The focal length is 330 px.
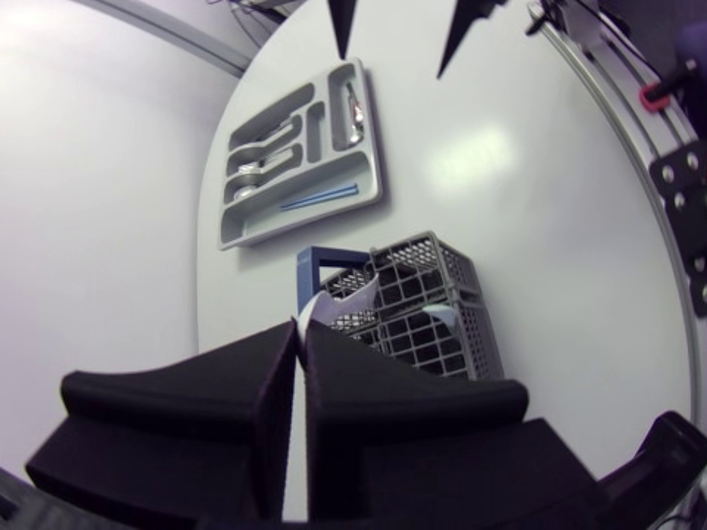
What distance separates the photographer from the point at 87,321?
20.78 inches

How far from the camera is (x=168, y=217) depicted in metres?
0.771

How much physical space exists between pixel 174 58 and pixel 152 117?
330 mm

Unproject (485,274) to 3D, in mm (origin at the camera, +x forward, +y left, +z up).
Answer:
(367, -154, -13)

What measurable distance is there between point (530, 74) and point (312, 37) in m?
0.531

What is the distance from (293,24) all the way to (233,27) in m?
0.652

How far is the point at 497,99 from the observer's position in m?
0.377

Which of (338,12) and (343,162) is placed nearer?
(338,12)

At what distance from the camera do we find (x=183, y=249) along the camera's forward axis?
783 millimetres

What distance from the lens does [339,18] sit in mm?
203

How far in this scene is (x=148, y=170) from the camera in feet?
2.449

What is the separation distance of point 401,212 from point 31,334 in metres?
0.715

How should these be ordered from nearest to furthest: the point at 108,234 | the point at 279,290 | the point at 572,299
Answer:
the point at 572,299
the point at 279,290
the point at 108,234

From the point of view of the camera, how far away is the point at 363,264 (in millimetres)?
310

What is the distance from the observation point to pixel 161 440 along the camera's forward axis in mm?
37

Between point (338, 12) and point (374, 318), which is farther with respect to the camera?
point (374, 318)

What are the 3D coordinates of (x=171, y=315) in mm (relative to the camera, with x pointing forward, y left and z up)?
(704, 427, -128)
